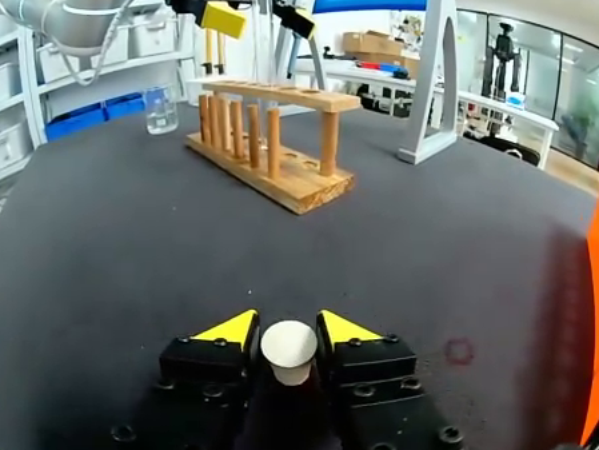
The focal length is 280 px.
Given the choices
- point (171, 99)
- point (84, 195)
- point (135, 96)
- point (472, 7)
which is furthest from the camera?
point (472, 7)

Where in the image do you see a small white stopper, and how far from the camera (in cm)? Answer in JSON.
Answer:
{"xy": [287, 355], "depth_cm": 8.5}

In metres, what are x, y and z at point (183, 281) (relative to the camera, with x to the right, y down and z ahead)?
(-0.070, 0.034, 0.157)

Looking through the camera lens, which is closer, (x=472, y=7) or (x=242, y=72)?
(x=242, y=72)

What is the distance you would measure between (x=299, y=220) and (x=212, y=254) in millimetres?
70

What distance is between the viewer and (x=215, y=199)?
23.9 centimetres

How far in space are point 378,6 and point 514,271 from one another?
373 millimetres

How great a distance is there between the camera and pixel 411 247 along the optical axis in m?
0.184

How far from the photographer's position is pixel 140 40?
4.117 ft

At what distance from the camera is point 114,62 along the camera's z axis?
1.207 m

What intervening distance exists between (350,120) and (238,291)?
41.0 centimetres

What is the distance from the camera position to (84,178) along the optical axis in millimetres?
286

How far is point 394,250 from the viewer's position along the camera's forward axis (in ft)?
0.601

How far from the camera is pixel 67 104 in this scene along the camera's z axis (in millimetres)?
1476

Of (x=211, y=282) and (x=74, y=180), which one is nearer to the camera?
(x=211, y=282)

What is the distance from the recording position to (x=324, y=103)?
0.194 m

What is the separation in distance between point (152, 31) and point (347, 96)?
1.779 m

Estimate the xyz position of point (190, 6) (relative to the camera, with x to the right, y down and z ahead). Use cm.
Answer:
(-10.0, -20.2, 18.8)
